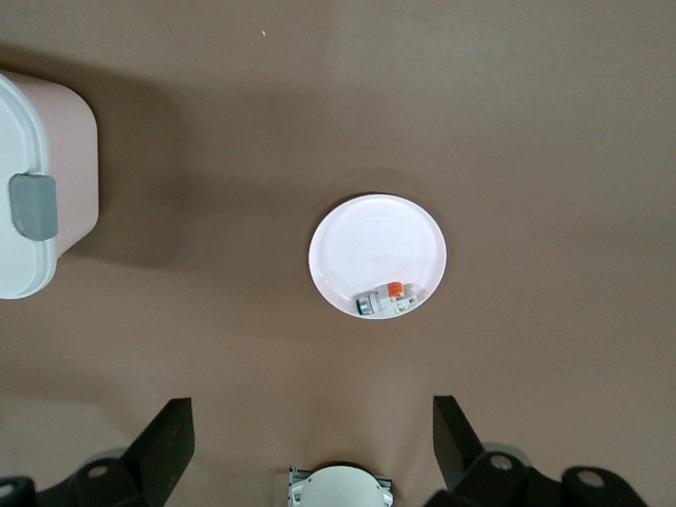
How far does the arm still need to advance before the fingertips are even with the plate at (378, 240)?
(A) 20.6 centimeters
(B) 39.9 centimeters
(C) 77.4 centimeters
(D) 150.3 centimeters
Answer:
B
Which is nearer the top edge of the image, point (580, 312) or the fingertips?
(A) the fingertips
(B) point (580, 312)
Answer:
B
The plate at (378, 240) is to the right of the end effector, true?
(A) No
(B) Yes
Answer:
B
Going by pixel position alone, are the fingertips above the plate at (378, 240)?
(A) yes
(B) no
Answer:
B
